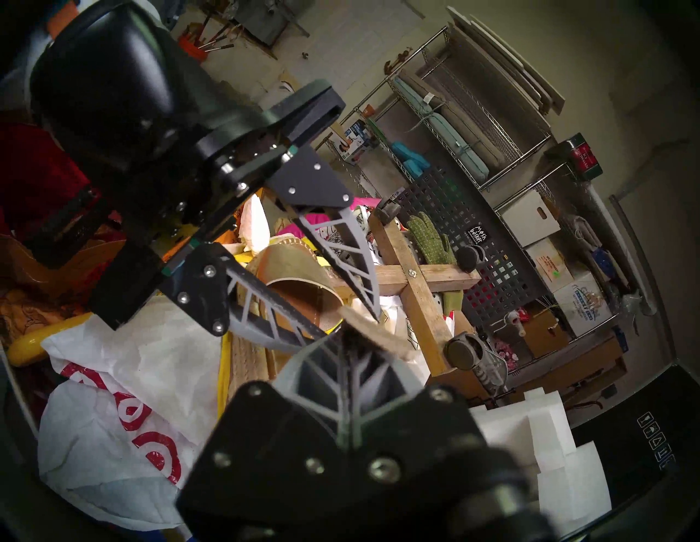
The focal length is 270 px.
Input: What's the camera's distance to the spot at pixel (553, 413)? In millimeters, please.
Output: 823 millimeters.
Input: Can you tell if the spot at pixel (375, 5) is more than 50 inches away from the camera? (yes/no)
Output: Yes.
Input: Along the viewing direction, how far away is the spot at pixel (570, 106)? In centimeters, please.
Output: 179.4 centimeters.
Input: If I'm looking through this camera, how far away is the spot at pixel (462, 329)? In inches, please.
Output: 28.4 inches.
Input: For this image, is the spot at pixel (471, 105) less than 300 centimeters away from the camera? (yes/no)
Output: Yes.
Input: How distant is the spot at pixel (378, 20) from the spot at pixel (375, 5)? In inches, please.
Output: 8.2 inches.
